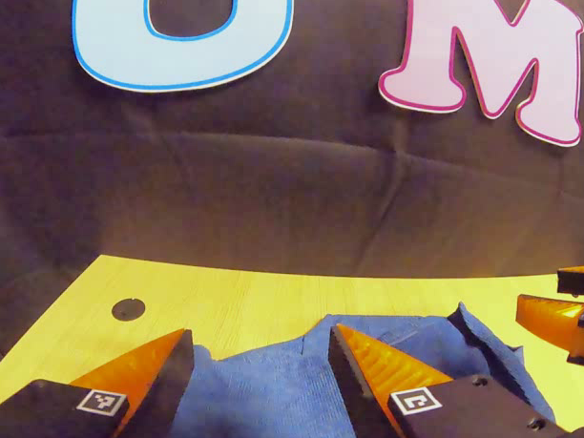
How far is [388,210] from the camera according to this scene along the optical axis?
0.40 metres

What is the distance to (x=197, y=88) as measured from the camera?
0.31 meters

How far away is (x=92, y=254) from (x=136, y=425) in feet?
1.79

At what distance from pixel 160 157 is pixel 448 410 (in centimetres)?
40.4

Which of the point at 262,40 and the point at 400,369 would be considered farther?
the point at 262,40

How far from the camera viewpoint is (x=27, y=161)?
0.36m

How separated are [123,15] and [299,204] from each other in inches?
14.14

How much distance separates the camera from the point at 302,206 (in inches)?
15.93

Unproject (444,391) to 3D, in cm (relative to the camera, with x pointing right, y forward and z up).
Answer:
(5.3, 7.8, -6.5)

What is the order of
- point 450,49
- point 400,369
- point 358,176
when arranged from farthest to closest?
point 358,176, point 450,49, point 400,369

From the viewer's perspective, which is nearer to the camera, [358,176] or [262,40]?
[262,40]

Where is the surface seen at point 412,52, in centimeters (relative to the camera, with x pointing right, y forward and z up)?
(13.8, 27.2, 20.6)

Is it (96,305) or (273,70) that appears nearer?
(273,70)

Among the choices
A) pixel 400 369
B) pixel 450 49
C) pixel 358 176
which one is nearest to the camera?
pixel 400 369

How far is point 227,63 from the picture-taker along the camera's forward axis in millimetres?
288

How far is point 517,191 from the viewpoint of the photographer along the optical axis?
37.2 centimetres

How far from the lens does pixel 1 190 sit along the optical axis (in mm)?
388

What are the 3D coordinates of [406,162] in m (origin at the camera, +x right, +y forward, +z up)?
(0.146, 0.365, 0.081)

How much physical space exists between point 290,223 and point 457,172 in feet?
0.81

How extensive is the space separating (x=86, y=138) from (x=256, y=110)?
247 mm

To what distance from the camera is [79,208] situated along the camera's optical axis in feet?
1.37

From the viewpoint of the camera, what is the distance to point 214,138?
348mm

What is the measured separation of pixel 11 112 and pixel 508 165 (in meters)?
0.75
